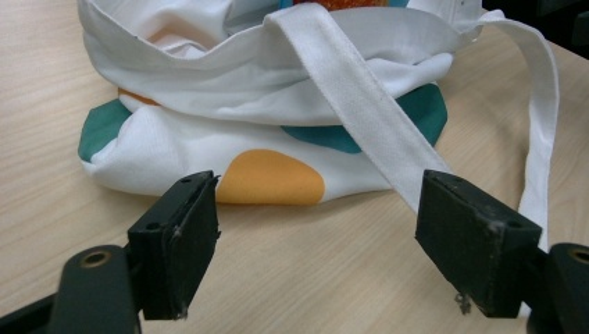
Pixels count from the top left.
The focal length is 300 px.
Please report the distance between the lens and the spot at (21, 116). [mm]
191
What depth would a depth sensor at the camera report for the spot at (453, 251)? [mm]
80
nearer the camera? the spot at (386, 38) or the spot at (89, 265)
spot at (89, 265)
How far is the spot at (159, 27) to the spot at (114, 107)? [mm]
61
